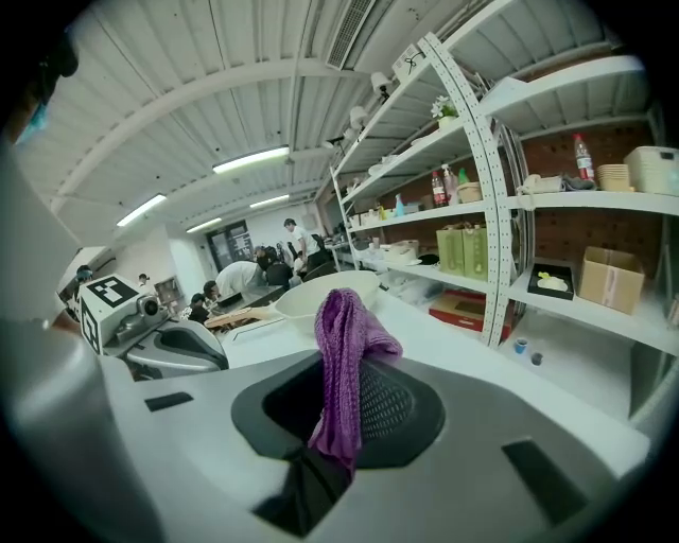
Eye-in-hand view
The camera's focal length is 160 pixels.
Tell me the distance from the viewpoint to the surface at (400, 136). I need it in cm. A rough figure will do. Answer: 130 centimeters
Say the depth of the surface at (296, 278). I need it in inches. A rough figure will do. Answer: 100 inches
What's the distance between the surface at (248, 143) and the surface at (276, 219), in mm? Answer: 3047 millimeters
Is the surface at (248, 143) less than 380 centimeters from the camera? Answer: yes
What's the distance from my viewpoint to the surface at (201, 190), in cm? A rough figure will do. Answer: 260 centimeters
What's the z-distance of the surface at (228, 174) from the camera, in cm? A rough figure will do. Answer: 266 centimeters
